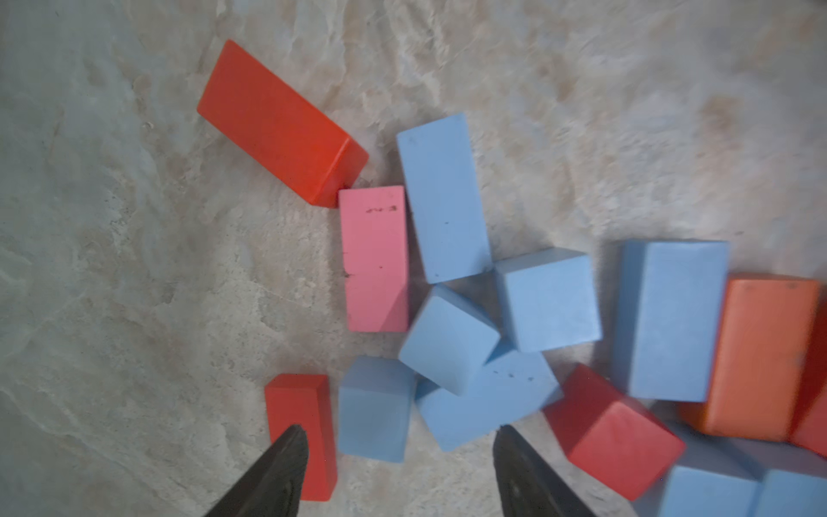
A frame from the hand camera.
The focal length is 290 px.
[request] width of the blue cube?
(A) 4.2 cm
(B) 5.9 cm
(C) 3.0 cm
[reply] C
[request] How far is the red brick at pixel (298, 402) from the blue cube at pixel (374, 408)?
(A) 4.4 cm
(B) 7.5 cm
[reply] A
